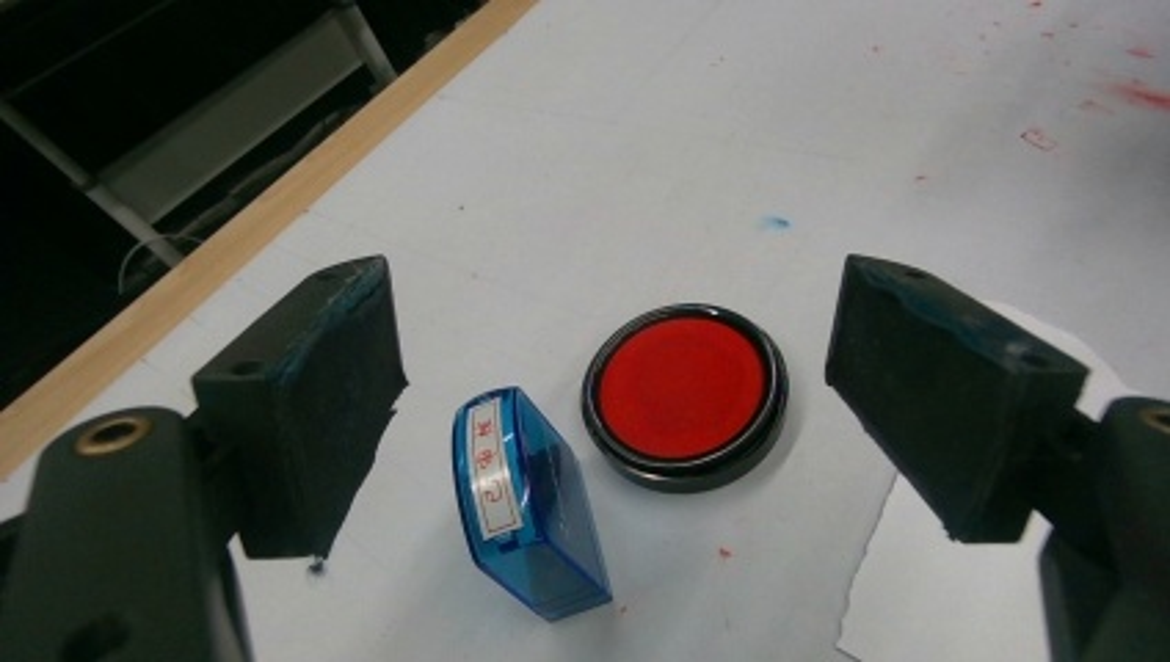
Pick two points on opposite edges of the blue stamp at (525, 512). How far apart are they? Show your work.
Real size ≈ 6.9 cm
Endpoints: (493, 393), (554, 619)
Apparent size = √((554 − 493)² + (619 − 393)²) = 234 px
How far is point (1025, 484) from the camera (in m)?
0.07
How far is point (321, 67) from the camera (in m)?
1.53
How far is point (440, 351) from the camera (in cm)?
26.0
